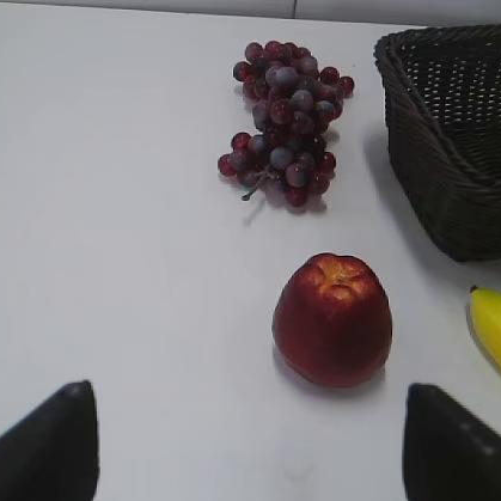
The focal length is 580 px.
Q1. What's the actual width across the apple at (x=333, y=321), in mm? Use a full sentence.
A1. A grasp on the apple at (x=333, y=321) requires a jaw opening of about 72 mm.

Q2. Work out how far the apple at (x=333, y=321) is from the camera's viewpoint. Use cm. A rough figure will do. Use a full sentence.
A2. In camera coordinates, the apple at (x=333, y=321) has a depth of 33 cm.

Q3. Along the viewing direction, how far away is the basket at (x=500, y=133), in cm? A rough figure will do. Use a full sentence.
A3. The basket at (x=500, y=133) is at a depth of 54 cm.

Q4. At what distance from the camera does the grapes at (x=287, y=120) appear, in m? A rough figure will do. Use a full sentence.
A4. In camera coordinates, the grapes at (x=287, y=120) has a depth of 0.47 m.

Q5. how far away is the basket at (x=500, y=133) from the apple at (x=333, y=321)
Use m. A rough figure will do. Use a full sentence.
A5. The distance of the apple at (x=333, y=321) from the basket at (x=500, y=133) is about 0.32 m.

